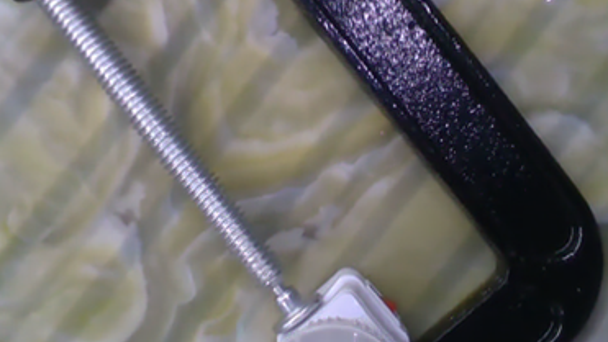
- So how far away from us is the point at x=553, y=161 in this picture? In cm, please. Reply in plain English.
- In this image, the depth of the point at x=553, y=161 is roughly 31.2 centimetres.
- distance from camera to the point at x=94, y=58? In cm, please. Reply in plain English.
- In this image, the depth of the point at x=94, y=58 is roughly 30.8 centimetres.
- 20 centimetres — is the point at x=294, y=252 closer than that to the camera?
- no
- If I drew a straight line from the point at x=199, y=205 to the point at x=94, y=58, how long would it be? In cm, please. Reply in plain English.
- Measured in 3D, the distance from the point at x=199, y=205 to the point at x=94, y=58 is 7.4 centimetres.
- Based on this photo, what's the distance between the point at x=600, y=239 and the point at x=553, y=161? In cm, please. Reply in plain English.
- From the point at x=600, y=239 to the point at x=553, y=161 it is 3.9 centimetres.
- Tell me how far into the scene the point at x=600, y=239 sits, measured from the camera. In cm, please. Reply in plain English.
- In camera coordinates, the point at x=600, y=239 has a depth of 31.2 centimetres.
